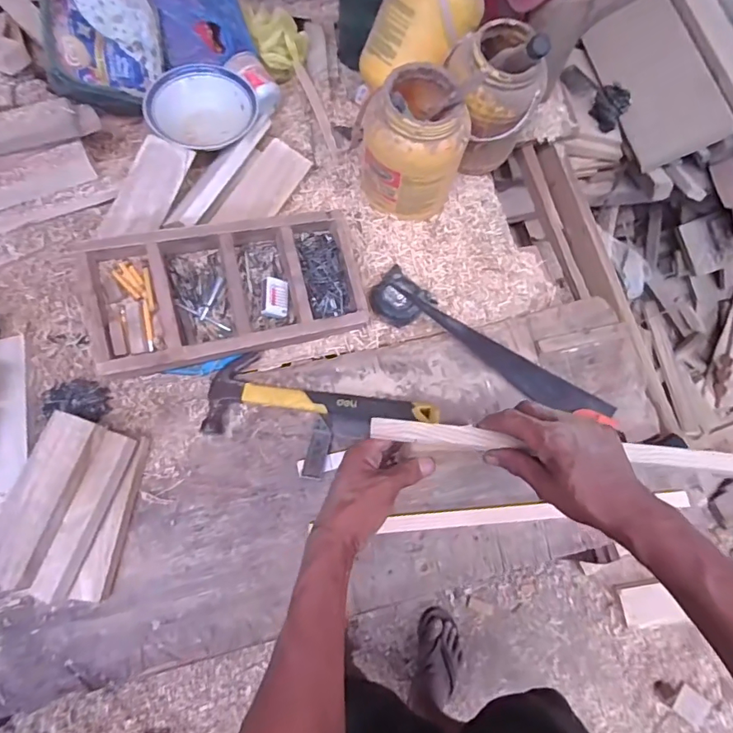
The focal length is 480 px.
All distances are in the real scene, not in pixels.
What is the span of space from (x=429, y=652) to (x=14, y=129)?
1.385m

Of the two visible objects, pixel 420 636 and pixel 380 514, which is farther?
pixel 420 636

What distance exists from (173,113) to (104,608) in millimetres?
725

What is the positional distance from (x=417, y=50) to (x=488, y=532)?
76.1 centimetres

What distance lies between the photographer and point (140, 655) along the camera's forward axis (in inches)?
23.78

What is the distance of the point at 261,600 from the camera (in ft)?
2.071

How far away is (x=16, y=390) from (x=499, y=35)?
0.893 meters

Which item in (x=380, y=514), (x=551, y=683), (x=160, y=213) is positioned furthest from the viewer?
(x=551, y=683)

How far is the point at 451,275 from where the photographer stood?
819 mm

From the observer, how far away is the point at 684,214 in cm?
136.3

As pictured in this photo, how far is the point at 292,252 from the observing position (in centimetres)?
70.4

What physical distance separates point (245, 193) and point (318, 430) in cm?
40.0

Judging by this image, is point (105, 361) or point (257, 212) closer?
point (105, 361)

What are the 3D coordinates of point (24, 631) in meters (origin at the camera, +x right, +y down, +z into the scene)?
(-0.422, 0.326, 0.611)

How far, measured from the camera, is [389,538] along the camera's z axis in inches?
26.35

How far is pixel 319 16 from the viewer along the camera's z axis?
1.015m

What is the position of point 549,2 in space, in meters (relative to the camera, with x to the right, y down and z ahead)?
(0.284, -0.564, 0.715)

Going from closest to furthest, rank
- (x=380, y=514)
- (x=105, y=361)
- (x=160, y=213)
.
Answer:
(x=380, y=514) → (x=105, y=361) → (x=160, y=213)

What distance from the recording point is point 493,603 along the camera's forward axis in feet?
4.342

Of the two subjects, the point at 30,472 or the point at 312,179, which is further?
the point at 312,179

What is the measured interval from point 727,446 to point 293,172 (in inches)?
55.83

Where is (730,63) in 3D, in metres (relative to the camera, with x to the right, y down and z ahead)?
(0.815, -0.679, 1.029)

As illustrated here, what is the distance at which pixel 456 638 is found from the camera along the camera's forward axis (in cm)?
127.6
